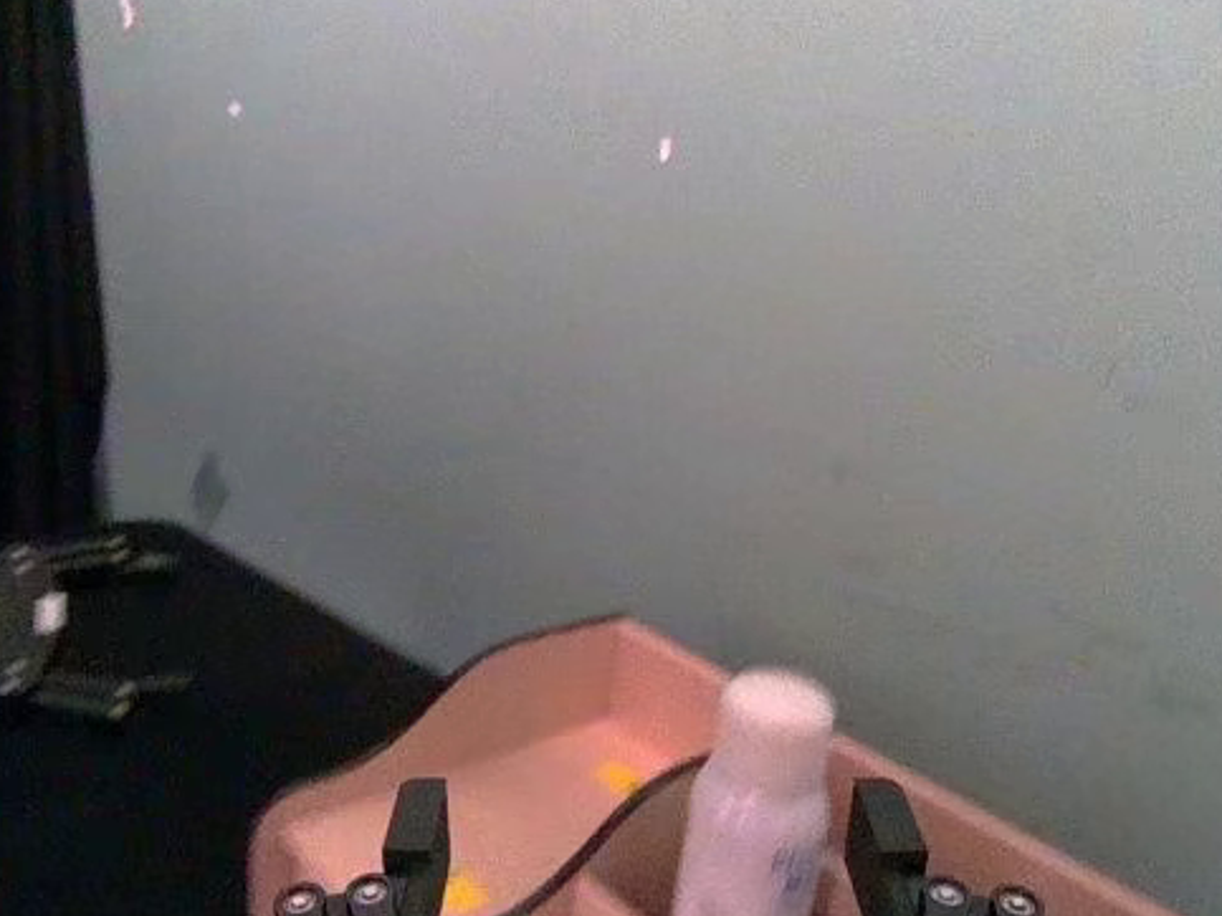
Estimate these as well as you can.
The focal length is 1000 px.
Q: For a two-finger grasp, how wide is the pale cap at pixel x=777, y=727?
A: Roughly 3.2 cm.
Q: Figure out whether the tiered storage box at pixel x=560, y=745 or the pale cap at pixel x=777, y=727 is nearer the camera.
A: The pale cap is closer.
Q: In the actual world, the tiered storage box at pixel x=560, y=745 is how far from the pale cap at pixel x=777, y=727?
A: Looks like 20.0 cm.
